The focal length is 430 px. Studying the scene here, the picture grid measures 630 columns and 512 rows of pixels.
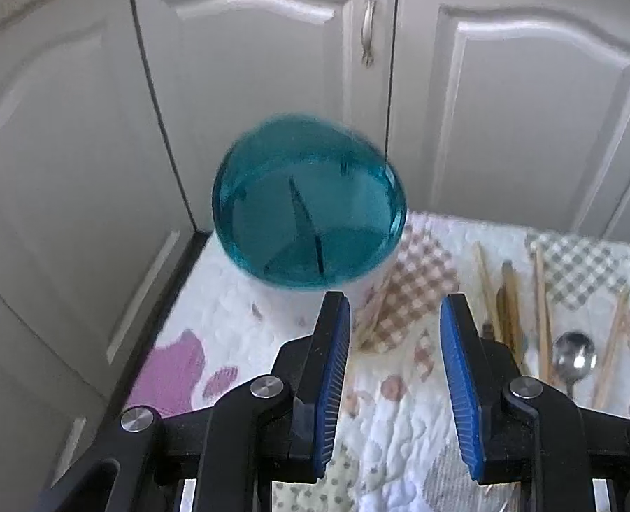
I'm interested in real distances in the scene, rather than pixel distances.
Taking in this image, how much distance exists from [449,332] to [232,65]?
67.5 cm

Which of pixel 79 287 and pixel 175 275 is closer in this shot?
pixel 79 287

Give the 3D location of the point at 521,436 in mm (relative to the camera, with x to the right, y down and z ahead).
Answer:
(37, 35, 69)

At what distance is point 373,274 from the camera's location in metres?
0.250

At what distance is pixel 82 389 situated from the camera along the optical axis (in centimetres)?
69.5

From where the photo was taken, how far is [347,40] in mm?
577

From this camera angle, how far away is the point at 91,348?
722 millimetres

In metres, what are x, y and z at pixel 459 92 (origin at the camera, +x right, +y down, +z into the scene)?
(0.214, -0.246, 0.592)

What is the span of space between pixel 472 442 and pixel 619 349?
0.328 metres

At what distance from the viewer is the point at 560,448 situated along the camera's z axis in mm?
59

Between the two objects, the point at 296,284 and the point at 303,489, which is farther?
the point at 303,489

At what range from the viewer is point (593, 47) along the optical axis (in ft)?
1.510

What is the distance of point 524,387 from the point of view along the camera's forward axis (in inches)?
2.96

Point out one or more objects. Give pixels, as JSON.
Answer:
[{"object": "holder", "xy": [309, 210]}]

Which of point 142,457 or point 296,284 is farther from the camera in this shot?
point 296,284

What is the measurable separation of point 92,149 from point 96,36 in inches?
7.25

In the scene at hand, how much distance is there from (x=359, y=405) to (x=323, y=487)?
0.227ft

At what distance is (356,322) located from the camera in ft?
0.959
